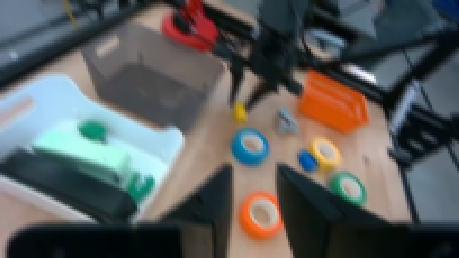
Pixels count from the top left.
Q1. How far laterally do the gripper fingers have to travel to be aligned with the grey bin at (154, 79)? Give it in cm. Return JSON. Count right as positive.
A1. {"right_cm": -16.3}

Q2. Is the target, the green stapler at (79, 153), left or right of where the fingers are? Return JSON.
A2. {"result": "left"}

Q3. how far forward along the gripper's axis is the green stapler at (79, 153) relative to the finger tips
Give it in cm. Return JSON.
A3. {"result_cm": 14.5}

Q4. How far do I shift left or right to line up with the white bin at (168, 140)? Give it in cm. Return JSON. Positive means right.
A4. {"right_cm": -9.5}

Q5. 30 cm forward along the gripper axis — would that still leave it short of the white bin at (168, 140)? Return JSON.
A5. {"result": false}

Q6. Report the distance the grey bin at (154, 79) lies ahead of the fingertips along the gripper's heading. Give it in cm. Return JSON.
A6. {"result_cm": 36.6}

